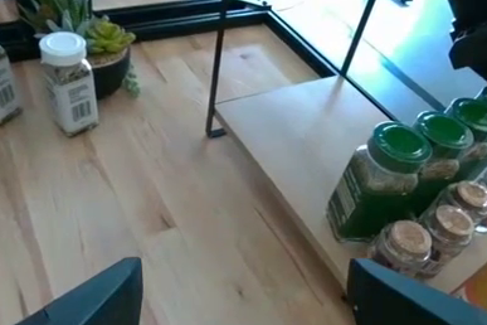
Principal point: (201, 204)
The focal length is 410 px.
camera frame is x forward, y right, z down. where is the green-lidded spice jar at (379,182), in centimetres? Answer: [31.4, 13.2, -1.7]
